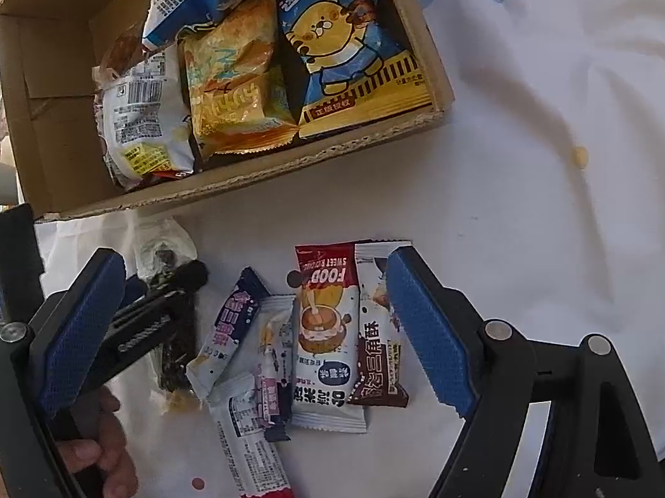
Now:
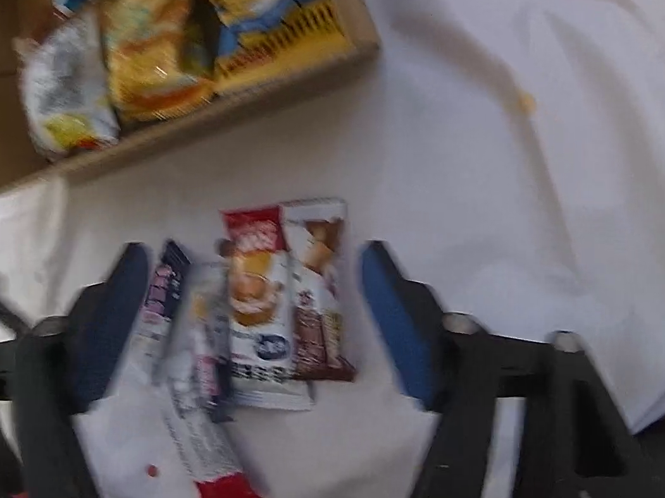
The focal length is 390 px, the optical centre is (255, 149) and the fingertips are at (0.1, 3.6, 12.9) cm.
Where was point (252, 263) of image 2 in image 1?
[322, 295]
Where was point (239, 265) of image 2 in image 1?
[310, 297]
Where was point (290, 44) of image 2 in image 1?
[370, 94]
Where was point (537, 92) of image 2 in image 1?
[589, 145]
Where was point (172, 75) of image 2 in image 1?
[256, 116]
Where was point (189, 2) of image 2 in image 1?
[273, 45]
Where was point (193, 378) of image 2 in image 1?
[253, 399]
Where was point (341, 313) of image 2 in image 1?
[400, 343]
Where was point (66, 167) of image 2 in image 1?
[150, 197]
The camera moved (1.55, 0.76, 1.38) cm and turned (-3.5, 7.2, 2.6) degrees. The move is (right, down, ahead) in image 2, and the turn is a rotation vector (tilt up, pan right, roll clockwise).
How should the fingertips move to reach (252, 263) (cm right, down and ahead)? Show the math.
In image 1: (322, 295)
Lens distortion: too large to triangulate
Depth by eye ~ 18.2 cm
Right of the camera ~ -0.2 cm
Down from the camera ~ 5.5 cm
From the fingertips = (right, down, depth) - fingertips = (-0.2, 5.5, 18.2) - (0.1, 3.6, 12.9) = (-0.3, 1.9, 5.3) cm
Between the fingers? no
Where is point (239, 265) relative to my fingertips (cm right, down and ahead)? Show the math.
In image 1: (310, 297)
Lens distortion: too large to triangulate
Depth by eye ~ 18.5 cm
Right of the camera ~ -0.8 cm
Down from the camera ~ 5.7 cm
From the fingertips = (right, down, depth) - fingertips = (-0.8, 5.7, 18.5) - (0.1, 3.6, 12.9) = (-0.9, 2.1, 5.6) cm
Between the fingers? no
